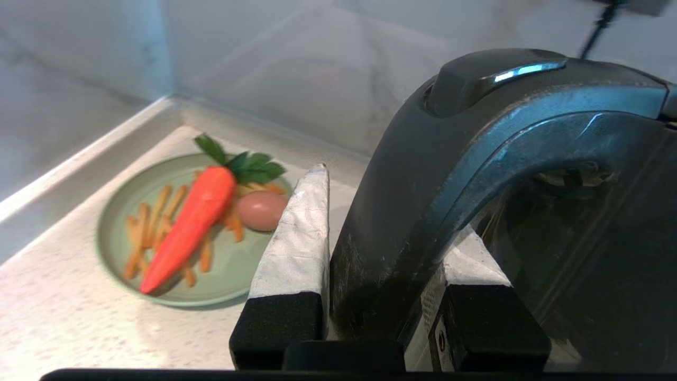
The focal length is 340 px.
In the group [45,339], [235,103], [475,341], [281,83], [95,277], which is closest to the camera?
[475,341]

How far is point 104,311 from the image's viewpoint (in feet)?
0.997

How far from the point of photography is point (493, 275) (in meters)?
0.087

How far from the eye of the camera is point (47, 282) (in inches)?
12.45

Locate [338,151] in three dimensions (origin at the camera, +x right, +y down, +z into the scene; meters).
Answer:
(-0.003, -0.059, 0.439)

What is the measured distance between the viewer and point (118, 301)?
312 mm

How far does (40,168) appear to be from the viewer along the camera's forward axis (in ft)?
1.120

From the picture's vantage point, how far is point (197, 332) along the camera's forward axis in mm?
300

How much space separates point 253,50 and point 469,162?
37.6 cm

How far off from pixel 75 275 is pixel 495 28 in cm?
45.0

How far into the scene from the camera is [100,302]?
1.014ft

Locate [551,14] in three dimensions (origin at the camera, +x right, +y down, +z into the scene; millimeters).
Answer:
(170, -148, 273)

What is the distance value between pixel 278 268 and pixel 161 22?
0.447 m

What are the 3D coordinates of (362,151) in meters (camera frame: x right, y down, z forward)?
(0.027, -0.058, 0.431)

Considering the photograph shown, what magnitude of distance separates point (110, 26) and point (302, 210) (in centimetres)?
38.1

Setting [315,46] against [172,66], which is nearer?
[315,46]

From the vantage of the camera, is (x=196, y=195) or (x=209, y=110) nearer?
(x=196, y=195)

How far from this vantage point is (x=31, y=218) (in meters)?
0.335

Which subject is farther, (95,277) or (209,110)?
(209,110)

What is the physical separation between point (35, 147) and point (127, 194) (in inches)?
3.55

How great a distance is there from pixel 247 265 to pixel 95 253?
13.9 centimetres

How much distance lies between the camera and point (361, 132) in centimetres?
41.2

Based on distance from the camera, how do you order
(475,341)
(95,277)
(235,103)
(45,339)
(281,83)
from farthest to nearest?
(235,103), (281,83), (95,277), (45,339), (475,341)
